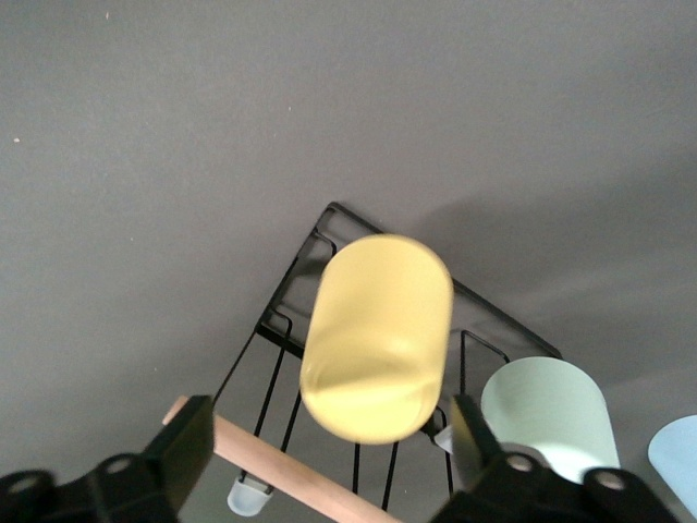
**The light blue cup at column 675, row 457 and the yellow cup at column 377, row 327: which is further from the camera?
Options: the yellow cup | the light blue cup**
the light blue cup

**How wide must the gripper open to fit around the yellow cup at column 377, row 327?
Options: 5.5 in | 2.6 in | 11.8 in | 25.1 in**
2.6 in

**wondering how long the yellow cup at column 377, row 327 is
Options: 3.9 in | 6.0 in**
3.9 in

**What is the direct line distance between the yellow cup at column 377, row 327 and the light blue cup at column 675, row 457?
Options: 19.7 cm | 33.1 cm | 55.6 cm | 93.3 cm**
33.1 cm

